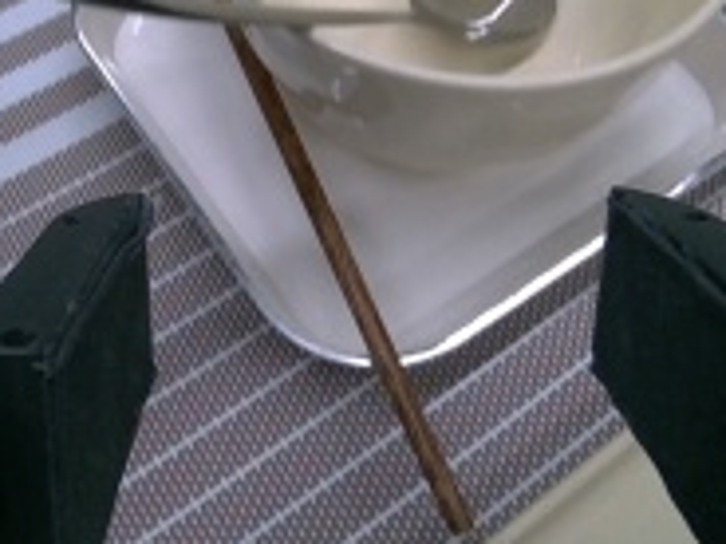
depth reading for point (412, 510)	19cm
depth reading for point (649, 37)	21cm
farther item, point (392, 486) vs point (53, 356)	Point (392, 486)
